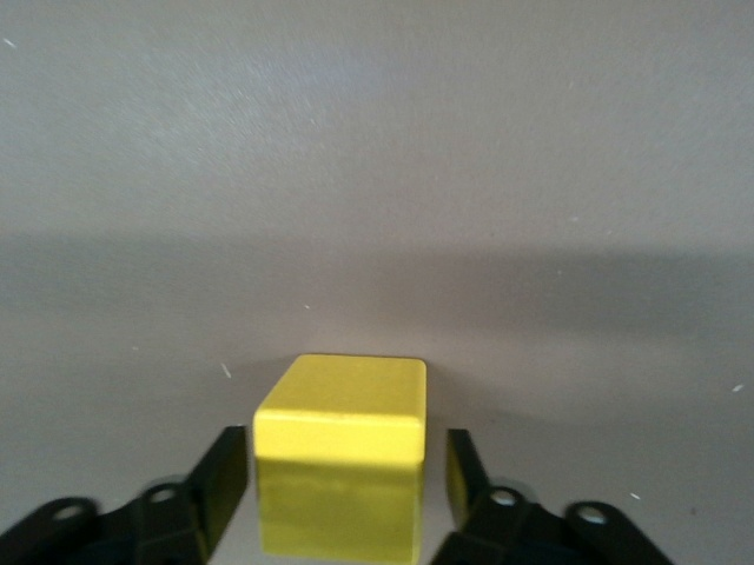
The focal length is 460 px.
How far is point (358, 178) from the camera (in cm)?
16.2
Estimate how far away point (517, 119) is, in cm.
15.3
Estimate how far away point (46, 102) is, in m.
0.167
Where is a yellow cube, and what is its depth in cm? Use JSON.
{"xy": [342, 471], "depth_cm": 13.3}
